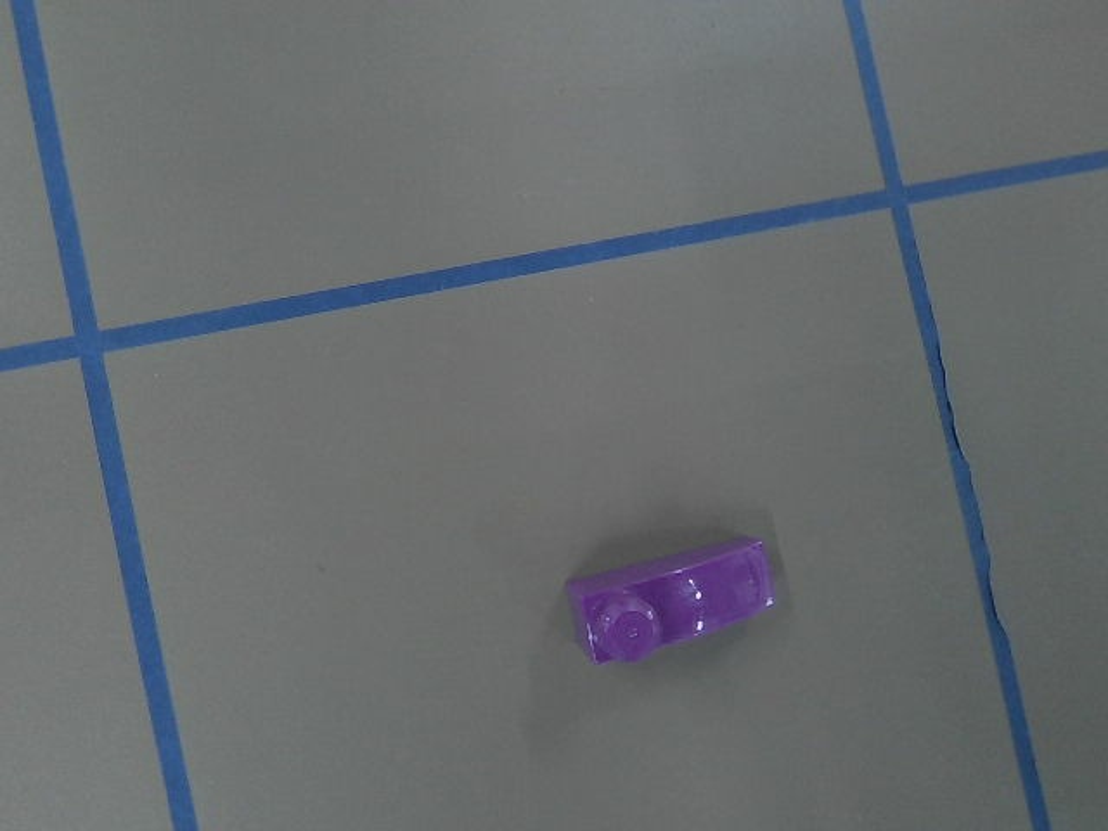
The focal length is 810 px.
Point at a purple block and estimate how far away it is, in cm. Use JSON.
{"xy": [632, 610], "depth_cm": 32.9}
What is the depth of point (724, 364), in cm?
39.9
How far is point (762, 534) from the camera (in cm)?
39.7
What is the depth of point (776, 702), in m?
0.39
